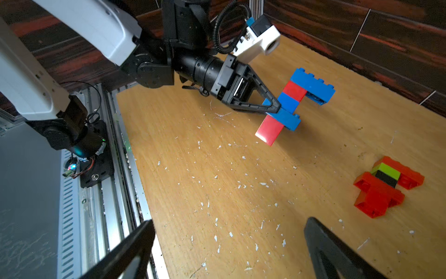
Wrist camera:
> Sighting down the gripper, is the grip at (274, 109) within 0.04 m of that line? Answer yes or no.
no
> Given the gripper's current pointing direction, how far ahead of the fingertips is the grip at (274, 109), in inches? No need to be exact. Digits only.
7
